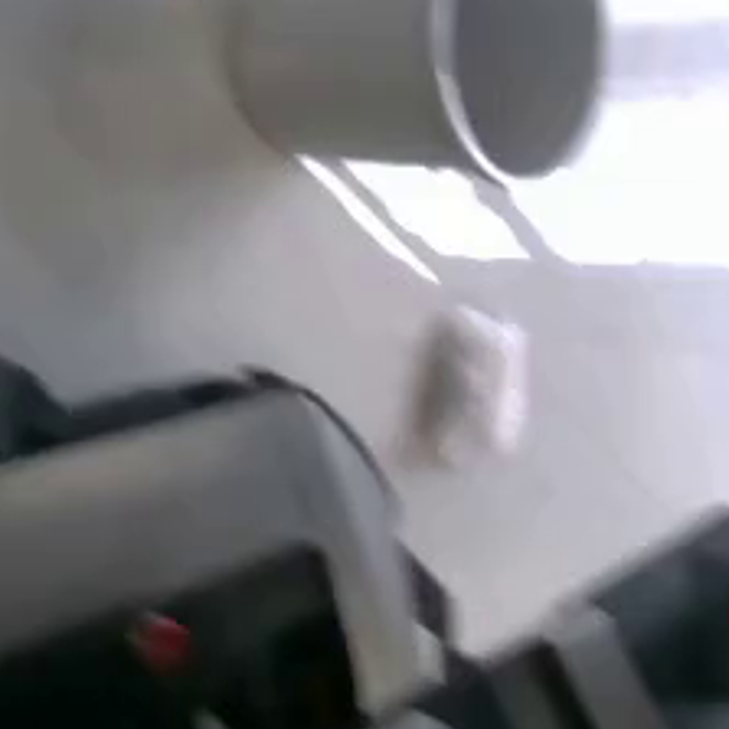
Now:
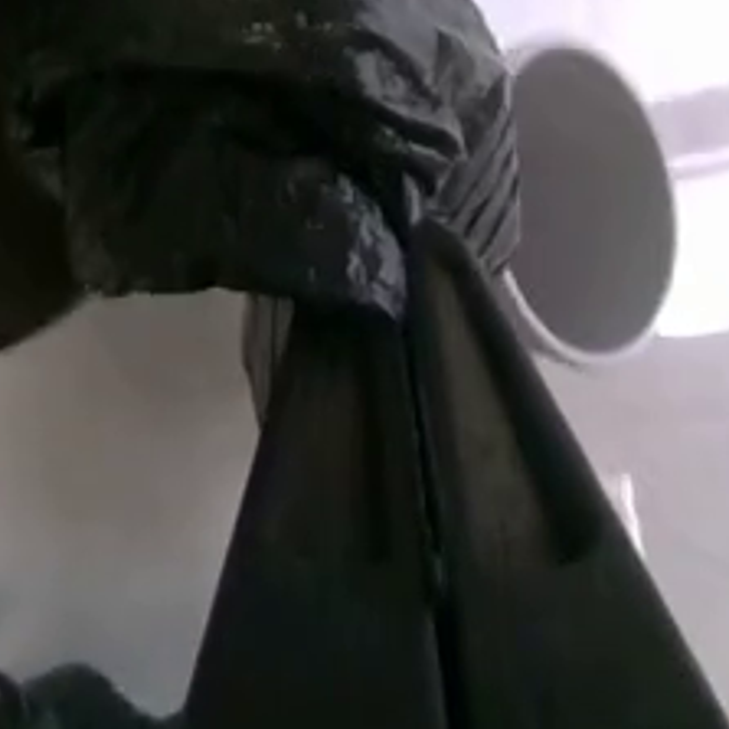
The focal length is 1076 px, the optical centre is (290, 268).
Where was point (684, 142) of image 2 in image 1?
[626, 51]
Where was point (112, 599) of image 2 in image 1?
[34, 331]
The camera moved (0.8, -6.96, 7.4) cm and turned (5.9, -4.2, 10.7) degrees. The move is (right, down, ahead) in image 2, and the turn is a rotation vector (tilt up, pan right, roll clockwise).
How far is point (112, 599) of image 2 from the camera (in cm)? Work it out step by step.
In image 1: (34, 331)
Lens distortion: small
With the camera's turn undone = (34, 331) rotated by (-5.9, 4.2, -10.7) degrees = (139, 480)
Parallax in y = 480 - 599 = -119 px
Pixels from centre = 480 - 268 = 212 px
Depth = (focal length × move down - pixels from centre × move ahead) / parallax = (1076 × (-6.96) - 212 × 7.4) / (-119) = (-7488.96 - 1568.8) / (-119) = -9057.76 / (-119) = 76.1 cm
